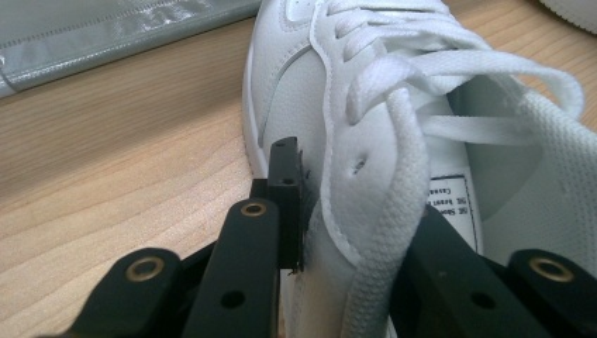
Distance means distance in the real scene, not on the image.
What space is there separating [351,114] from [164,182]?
115 mm

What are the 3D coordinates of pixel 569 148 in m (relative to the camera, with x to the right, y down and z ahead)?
(0.065, -0.005, 0.072)

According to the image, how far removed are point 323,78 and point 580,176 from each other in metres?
0.069

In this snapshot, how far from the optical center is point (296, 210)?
0.083 metres

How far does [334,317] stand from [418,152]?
0.145ft

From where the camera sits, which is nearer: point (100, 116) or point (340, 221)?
point (340, 221)

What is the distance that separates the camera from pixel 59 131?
6.07 inches

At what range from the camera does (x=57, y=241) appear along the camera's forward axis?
0.446 ft

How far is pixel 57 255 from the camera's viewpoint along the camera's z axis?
0.440 ft

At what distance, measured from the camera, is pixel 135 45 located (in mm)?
175

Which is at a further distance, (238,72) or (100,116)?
(238,72)

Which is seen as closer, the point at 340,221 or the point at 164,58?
the point at 340,221

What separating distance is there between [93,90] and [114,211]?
7.0 cm

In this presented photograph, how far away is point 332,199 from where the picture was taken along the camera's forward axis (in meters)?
0.073

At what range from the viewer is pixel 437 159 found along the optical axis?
0.343 feet

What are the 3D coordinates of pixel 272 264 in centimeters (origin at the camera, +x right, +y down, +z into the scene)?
(-0.5, 1.8, 5.9)

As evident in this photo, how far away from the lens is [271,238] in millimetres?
67
